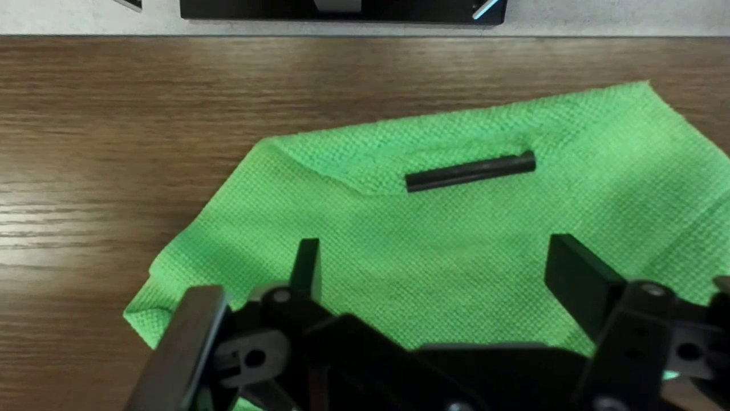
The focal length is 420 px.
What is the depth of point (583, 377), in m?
0.07
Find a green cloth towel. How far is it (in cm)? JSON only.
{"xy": [434, 253], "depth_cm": 17.9}
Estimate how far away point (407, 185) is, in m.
0.17
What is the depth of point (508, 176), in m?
0.18
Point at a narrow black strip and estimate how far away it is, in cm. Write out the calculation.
Position in the image: (510, 164)
Opposite edges: (406, 184), (534, 160)
Span in pixels = √((534 − 406)² + (184 − 160)²) = 130 px
Real span ≈ 5.3 cm
Distance from the camera = focal length × real span / span in pixels = 420 × 5.3 / 130 = 17.1 cm
